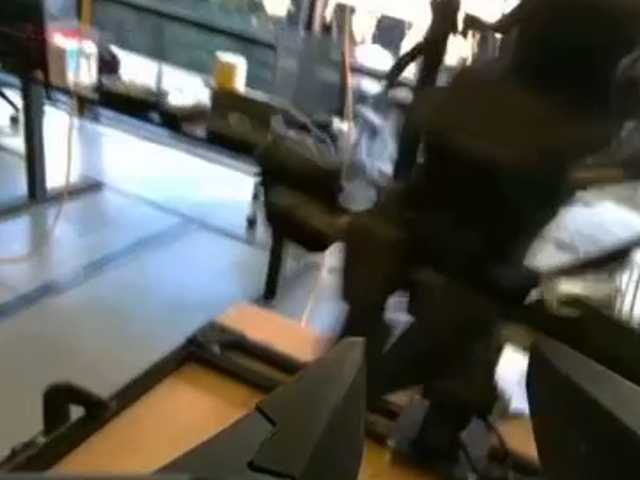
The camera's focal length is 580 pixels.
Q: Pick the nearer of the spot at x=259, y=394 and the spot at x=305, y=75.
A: spot at x=259, y=394
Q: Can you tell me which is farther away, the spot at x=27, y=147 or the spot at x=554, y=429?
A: spot at x=27, y=147
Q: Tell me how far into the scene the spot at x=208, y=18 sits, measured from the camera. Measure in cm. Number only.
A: 354
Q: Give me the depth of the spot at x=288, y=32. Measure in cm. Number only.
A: 310
